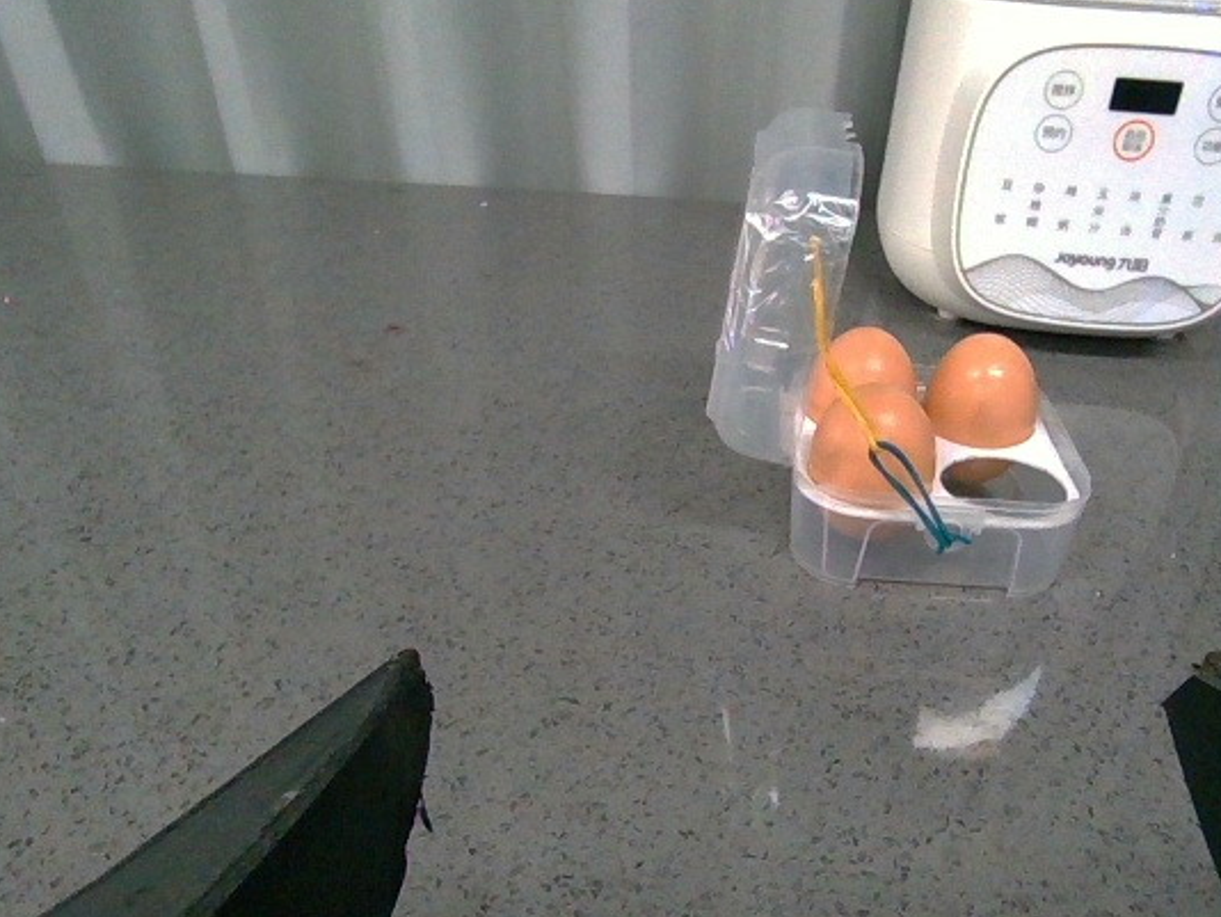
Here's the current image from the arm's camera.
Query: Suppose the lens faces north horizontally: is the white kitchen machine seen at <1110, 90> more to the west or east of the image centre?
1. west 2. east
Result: 2
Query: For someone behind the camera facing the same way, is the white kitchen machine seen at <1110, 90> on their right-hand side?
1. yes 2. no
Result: 1
